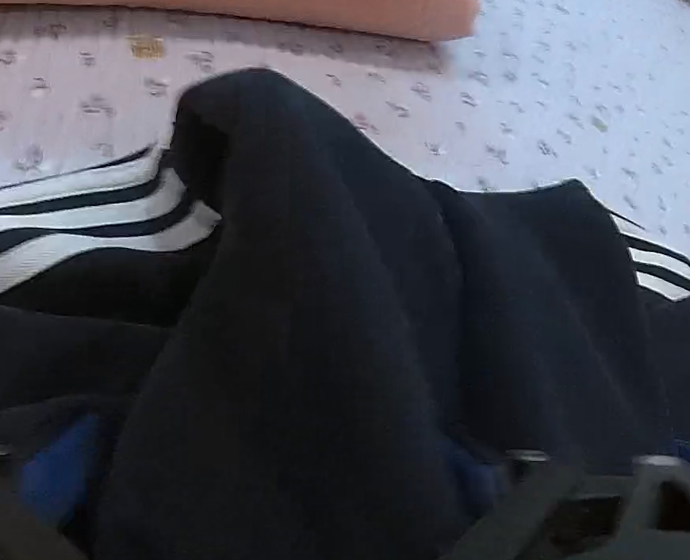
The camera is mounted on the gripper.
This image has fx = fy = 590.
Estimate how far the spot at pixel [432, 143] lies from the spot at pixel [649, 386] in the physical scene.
approximately 7.1 inches
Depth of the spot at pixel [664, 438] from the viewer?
approximately 8.0 inches
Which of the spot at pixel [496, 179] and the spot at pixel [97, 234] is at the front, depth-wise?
the spot at pixel [97, 234]
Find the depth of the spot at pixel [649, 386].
approximately 8.3 inches
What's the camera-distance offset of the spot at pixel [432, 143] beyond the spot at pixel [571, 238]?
approximately 3.4 inches
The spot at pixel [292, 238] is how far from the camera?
approximately 5.5 inches
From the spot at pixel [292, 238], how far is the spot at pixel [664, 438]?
approximately 6.7 inches
